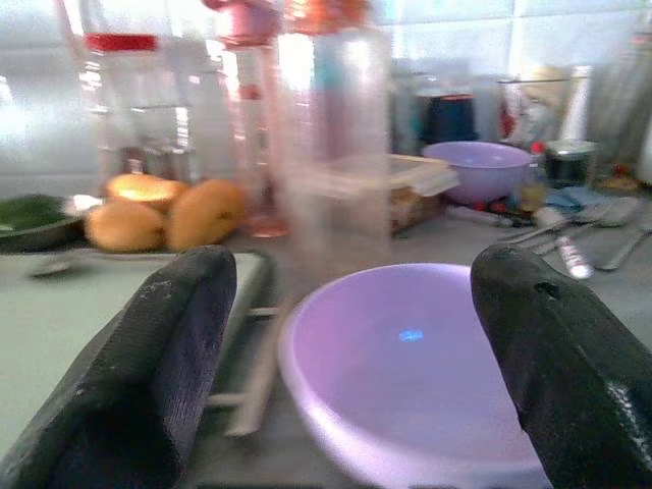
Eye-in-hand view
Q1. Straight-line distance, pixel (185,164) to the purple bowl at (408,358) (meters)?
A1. approx 0.458 m

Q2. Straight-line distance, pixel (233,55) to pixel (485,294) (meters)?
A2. approx 0.391 m

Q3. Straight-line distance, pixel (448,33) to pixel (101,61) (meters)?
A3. approx 0.529 m

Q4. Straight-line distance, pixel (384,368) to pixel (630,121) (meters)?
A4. approx 0.621 m

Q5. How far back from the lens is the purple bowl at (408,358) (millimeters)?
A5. 232 mm or so.

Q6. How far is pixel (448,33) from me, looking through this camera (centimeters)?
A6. 62.8 cm or so.

